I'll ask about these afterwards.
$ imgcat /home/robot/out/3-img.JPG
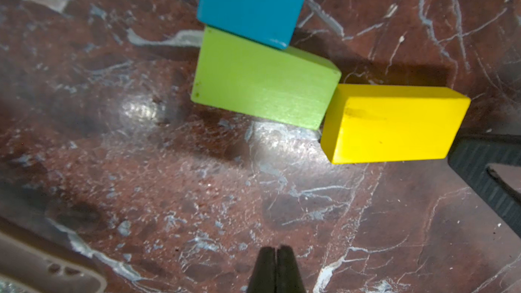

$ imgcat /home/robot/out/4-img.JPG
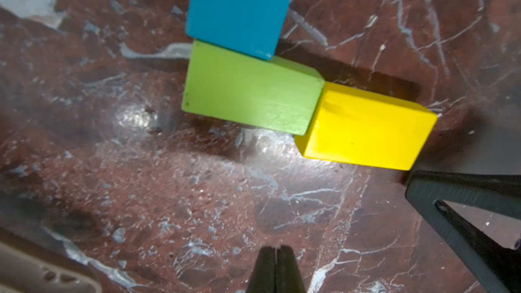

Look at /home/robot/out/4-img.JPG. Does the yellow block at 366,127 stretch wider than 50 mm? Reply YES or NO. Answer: NO.
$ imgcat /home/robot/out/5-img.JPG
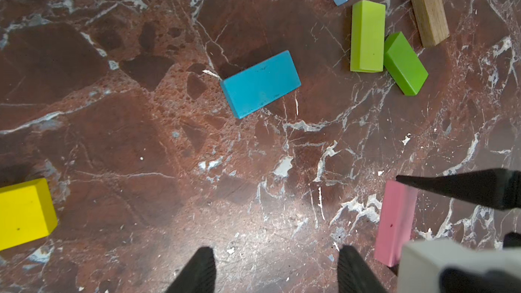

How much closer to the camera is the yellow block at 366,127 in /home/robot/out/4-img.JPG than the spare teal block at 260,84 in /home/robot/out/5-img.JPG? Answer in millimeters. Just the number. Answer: 88
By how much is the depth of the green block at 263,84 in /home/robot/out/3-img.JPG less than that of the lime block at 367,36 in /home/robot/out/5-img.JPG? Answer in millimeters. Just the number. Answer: 152
